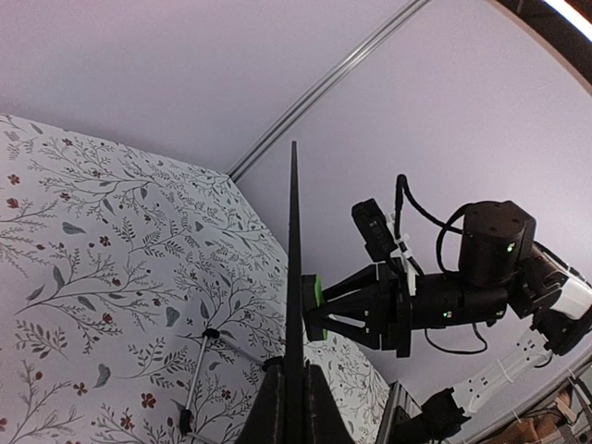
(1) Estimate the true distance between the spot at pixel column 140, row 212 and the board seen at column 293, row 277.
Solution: 0.387 m
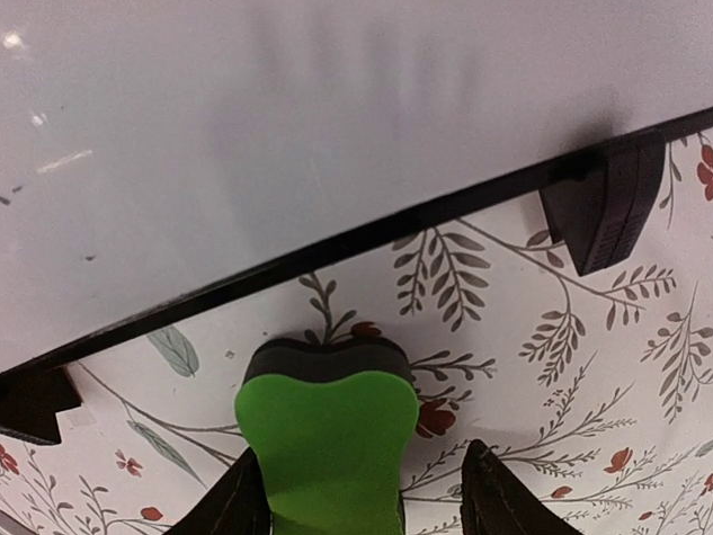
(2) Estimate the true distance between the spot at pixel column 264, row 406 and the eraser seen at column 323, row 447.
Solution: 0.016 m
